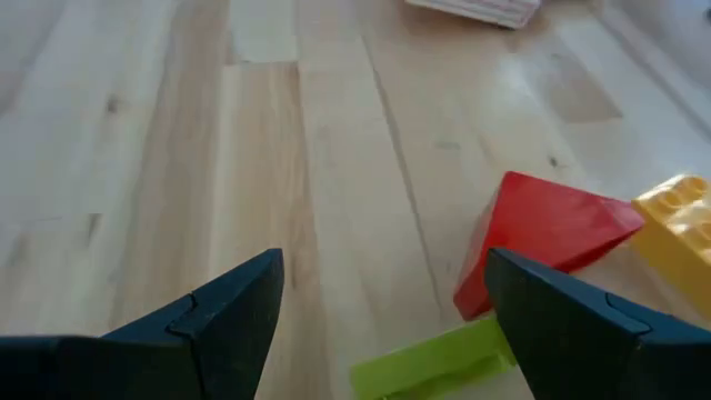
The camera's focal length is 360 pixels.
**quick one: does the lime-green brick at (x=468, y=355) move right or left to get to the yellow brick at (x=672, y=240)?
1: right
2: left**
1

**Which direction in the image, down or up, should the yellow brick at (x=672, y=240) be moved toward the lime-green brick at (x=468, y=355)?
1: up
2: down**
2

